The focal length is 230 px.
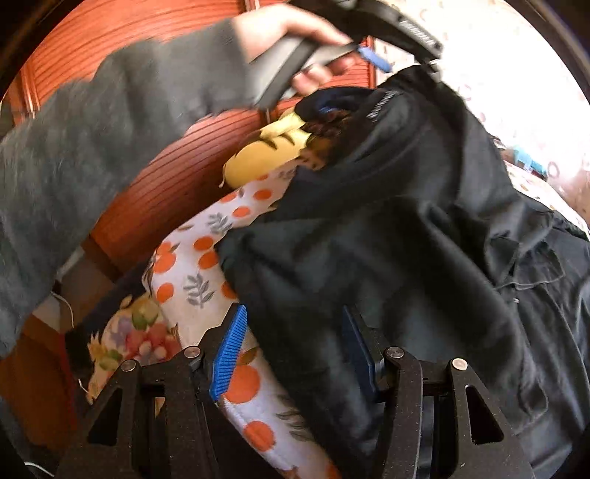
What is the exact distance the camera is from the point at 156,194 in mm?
465

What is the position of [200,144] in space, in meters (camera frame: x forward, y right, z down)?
(0.488, -0.231, -0.261)

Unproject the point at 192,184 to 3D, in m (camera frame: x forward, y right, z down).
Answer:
(0.523, -0.258, -0.167)

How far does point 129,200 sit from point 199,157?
20.5 cm

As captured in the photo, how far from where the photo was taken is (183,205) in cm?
53.1

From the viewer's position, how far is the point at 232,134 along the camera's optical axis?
0.531 metres

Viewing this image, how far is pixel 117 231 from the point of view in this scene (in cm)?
43.1

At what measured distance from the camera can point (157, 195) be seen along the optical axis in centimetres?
46.8

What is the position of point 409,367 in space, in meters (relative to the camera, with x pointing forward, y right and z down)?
(0.064, 0.040, 0.041)

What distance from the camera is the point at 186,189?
51.7 centimetres

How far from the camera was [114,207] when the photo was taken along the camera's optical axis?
0.403 m

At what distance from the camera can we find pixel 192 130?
0.455 meters

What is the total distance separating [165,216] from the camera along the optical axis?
0.510m
